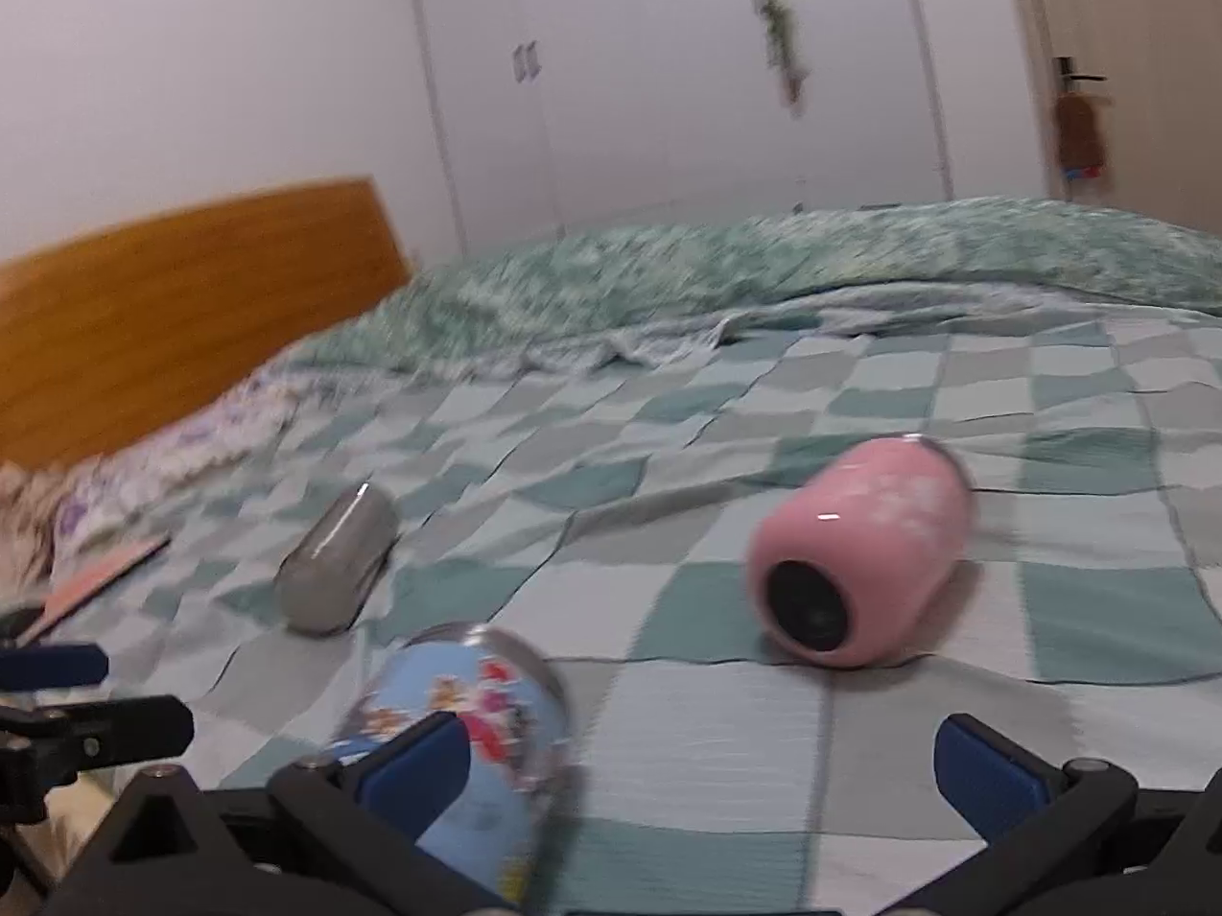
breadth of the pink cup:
77mm
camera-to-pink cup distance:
289mm
